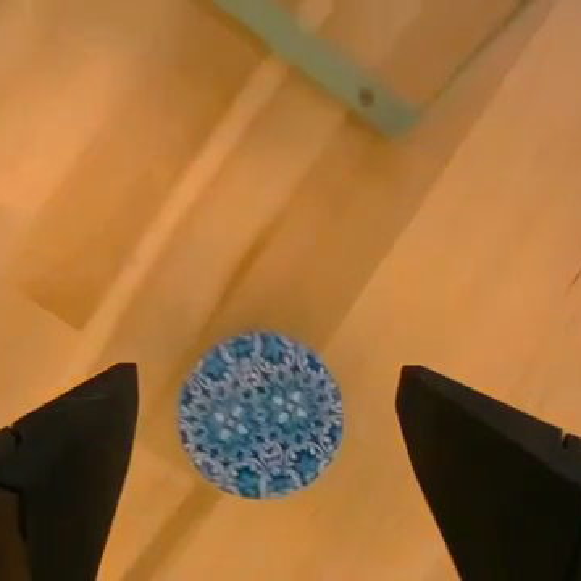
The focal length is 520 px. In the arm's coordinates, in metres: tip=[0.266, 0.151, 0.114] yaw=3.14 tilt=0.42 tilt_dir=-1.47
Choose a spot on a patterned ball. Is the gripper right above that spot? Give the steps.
Patterned ball: at (262, 401)
Going straight down, the gripper lands at: (256, 361)
Error right in the picture ≈ 0.002 m
Error up in the picture ≈ -0.015 m
Picture right, in the arm's axes = (cos(yaw), sin(yaw)) = (cos(3.14), sin(3.14)) = (-1.000, 0.002)
Picture up, in the arm's axes = (-sin(yaw), cos(yaw)) = (-0.002, -1.000)
Move = error right * picture right + error up * picture up = 0.002 * (-1.000, 0.002) + (-0.015) * (-0.002, -1.000) = (-0.002, 0.015) m
Goal = tip + move = (0.266, 0.151) + (-0.002, 0.015) = (0.264, 0.166) m
Distance to move = sqrt((-0.002)^2 + 0.015^2) = 0.015 m
Lined up (within 0.02 m)? 0.015 < 0.02, so yes
